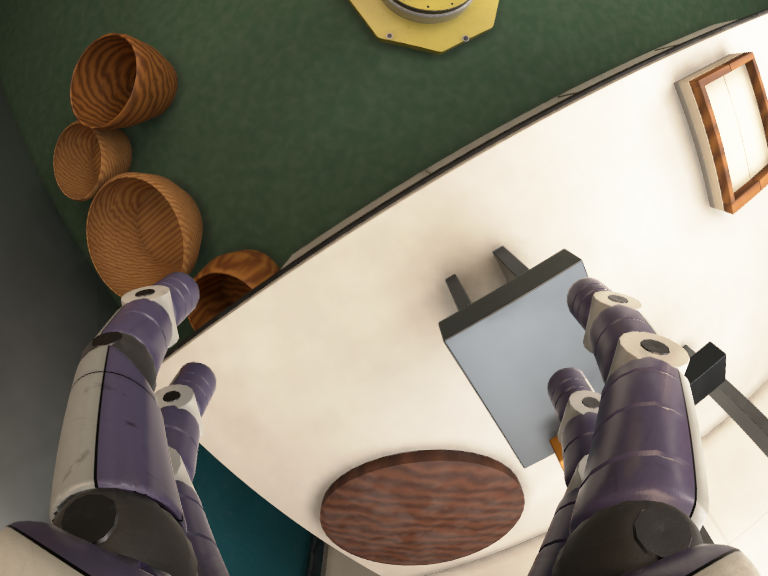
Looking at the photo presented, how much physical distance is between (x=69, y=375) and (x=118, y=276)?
480mm

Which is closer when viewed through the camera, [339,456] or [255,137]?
[339,456]

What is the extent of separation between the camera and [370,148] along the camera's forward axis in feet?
4.217

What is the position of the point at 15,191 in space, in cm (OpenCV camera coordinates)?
(-179.0, -46.9, 107.8)

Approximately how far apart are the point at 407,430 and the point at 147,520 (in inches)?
22.96

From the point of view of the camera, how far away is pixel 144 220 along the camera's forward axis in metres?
1.360

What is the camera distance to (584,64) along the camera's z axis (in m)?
1.131

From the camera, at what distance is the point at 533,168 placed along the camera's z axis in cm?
42.9

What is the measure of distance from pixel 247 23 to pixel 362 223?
1228 millimetres

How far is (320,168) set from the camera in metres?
1.312

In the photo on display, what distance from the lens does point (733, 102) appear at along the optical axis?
0.333 meters

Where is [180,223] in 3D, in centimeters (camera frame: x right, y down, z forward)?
(-69.5, -22.0, 110.2)

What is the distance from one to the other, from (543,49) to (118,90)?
68.27 inches

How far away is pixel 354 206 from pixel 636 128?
1080 mm

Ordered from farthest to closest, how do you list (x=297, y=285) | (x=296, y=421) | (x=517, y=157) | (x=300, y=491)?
(x=300, y=491), (x=296, y=421), (x=297, y=285), (x=517, y=157)

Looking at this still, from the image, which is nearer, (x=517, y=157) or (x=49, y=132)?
(x=517, y=157)

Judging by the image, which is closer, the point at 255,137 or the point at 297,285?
the point at 297,285

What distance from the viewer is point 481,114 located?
4.043 feet

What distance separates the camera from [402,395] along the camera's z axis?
1.828 feet

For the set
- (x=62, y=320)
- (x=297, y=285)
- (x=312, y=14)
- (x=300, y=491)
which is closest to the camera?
(x=297, y=285)

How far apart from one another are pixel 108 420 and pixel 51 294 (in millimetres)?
1785

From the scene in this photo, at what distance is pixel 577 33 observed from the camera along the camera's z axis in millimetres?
1081

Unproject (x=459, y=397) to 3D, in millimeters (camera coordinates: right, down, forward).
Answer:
(121, 176, 560)
